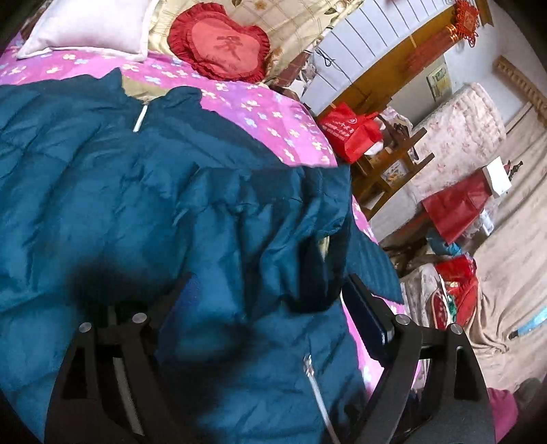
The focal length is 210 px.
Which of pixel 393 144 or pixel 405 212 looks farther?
pixel 405 212

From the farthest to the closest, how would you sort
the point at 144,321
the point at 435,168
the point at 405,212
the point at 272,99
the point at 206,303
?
the point at 405,212 → the point at 435,168 → the point at 272,99 → the point at 206,303 → the point at 144,321

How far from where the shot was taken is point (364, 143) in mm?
1046

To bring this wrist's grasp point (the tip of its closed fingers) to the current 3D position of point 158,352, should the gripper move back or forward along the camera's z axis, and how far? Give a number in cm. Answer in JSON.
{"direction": "back", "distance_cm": 7.4}

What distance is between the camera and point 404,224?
1507 millimetres

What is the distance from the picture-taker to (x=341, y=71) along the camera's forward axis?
0.914m

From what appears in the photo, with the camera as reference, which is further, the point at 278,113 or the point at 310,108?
the point at 310,108

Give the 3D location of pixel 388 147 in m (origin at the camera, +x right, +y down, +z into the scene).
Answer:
(0.694, -0.446, 1.036)

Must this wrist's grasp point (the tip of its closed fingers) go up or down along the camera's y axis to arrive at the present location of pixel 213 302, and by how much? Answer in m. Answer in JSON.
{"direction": "down", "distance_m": 0.030}

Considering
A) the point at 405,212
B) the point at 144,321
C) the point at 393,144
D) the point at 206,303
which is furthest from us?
the point at 405,212

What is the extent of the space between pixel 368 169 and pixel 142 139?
1150mm

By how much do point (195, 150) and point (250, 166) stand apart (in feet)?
0.308

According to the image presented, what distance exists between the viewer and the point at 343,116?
111.1 centimetres

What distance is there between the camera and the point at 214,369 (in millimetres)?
130

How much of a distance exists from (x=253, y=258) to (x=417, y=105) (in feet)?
6.048

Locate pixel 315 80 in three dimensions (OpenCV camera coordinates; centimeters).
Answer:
(24.8, -79.6, 95.4)

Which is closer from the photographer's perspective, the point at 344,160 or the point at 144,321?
the point at 144,321

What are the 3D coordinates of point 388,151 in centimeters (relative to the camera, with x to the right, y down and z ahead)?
(68.5, -41.9, 103.2)

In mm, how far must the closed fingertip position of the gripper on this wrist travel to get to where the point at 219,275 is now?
60

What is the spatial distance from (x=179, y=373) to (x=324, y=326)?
0.176 metres

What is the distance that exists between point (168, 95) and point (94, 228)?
24.0cm

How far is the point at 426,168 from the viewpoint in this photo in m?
1.207

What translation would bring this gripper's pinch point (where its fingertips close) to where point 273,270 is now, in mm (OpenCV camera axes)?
(3, 6, 51)

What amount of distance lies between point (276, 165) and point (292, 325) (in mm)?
274

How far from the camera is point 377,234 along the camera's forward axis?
64.81 inches

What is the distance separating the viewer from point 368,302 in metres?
0.083

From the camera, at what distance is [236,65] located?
2.036ft
